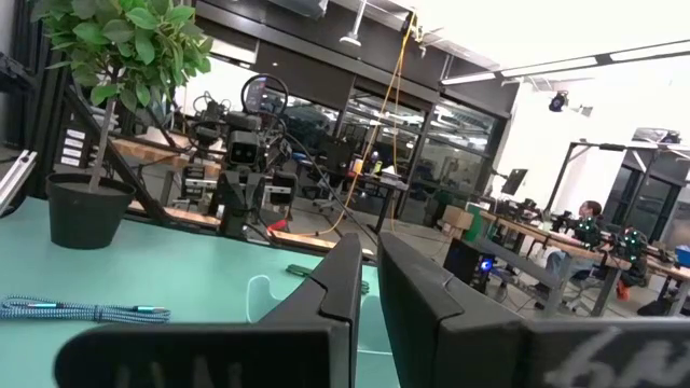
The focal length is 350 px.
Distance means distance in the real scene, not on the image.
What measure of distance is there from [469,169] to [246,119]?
5155mm

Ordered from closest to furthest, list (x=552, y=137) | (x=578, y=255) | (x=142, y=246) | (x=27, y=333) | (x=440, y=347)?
1. (x=440, y=347)
2. (x=27, y=333)
3. (x=142, y=246)
4. (x=578, y=255)
5. (x=552, y=137)

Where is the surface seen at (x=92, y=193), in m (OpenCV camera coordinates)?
(-0.357, 0.006, 0.492)

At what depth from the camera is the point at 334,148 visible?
3.793 meters

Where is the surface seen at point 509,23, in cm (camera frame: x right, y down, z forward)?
(172.0, -171.8, 357.1)

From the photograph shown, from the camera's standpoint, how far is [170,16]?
46.3cm

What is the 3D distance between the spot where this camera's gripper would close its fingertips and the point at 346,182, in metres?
3.810

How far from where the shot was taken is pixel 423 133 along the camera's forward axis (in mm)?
5010

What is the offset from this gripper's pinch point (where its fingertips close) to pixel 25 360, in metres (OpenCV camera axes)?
(-0.290, 0.132, 0.195)

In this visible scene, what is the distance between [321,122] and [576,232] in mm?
3039

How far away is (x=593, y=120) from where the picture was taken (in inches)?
167.48

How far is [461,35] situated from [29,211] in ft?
14.769

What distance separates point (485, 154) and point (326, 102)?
2.601 meters

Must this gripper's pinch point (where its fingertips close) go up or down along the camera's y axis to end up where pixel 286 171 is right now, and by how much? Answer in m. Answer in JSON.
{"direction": "up", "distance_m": 0.050}

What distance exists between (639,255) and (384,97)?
322.5 cm

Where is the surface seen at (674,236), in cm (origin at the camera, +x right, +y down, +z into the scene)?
(453.0, 64.5, 471.4)

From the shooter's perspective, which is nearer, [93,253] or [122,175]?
[93,253]

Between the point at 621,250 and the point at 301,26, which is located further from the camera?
the point at 301,26

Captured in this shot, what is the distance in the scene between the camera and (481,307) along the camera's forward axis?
6.2cm

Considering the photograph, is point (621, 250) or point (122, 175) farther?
point (621, 250)

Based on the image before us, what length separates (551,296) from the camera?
2830 millimetres

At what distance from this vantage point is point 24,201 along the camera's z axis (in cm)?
60.2

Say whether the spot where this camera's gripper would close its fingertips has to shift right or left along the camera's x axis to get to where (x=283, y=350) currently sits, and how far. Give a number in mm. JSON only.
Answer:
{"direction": "left", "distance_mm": 16}

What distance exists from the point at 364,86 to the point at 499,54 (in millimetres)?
1687

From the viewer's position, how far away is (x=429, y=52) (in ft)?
15.730

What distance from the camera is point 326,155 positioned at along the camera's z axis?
3794 mm

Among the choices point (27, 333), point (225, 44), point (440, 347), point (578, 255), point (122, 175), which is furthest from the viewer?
point (225, 44)
